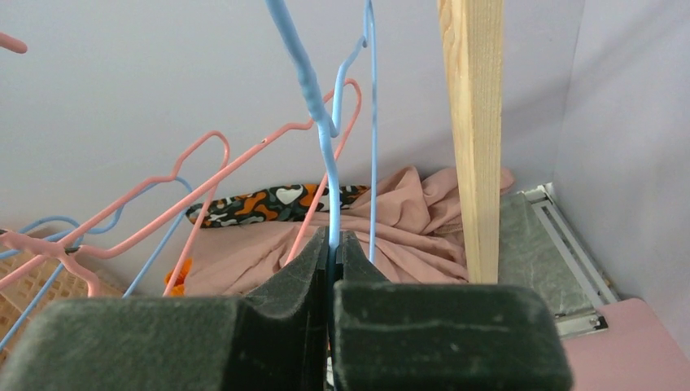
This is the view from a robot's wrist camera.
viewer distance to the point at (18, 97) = 43.4 centimetres
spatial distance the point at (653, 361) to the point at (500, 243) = 23.9 centimetres
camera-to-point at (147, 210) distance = 60.2 centimetres
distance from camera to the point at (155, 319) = 3.2 centimetres
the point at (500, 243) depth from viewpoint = 60.0 centimetres
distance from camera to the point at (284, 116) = 50.1 centimetres
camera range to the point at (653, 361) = 43.6 centimetres
